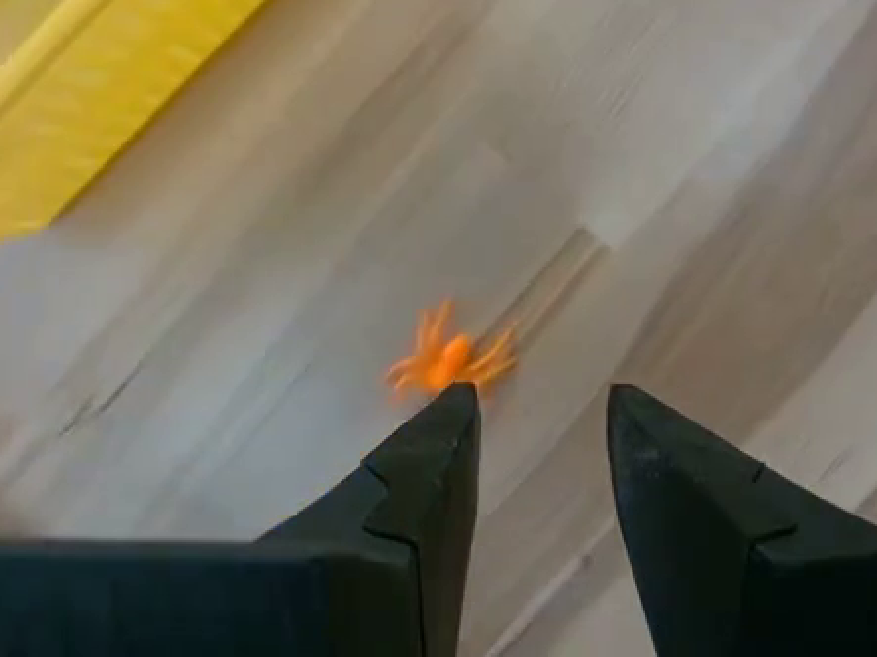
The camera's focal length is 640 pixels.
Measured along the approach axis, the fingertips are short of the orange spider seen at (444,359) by 52 mm.
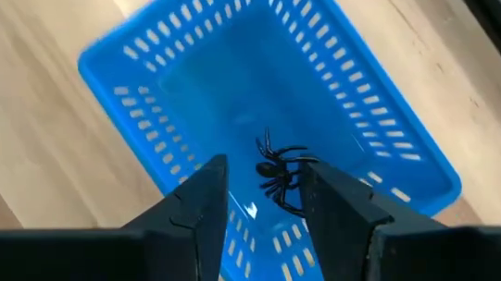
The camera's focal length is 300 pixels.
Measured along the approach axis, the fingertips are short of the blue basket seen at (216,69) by 95 mm.
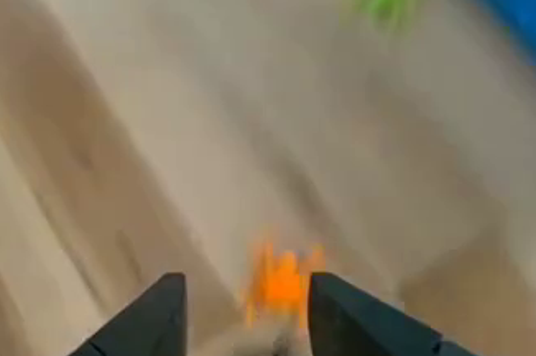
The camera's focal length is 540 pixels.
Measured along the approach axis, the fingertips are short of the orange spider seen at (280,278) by 66 mm.
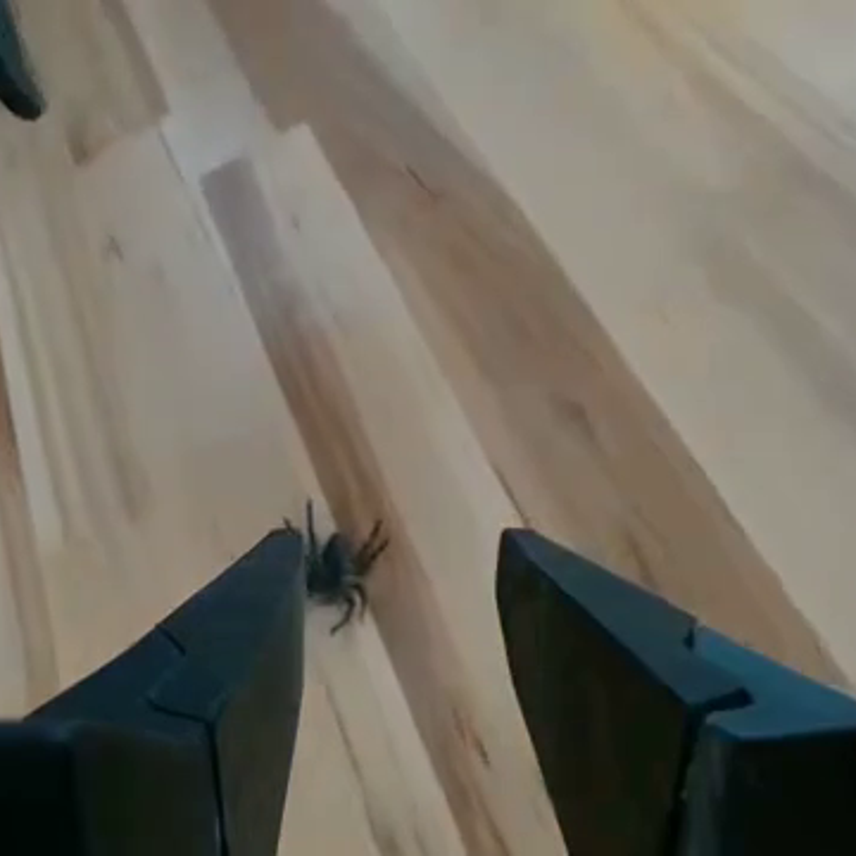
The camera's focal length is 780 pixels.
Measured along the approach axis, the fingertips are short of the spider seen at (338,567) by 83 mm.
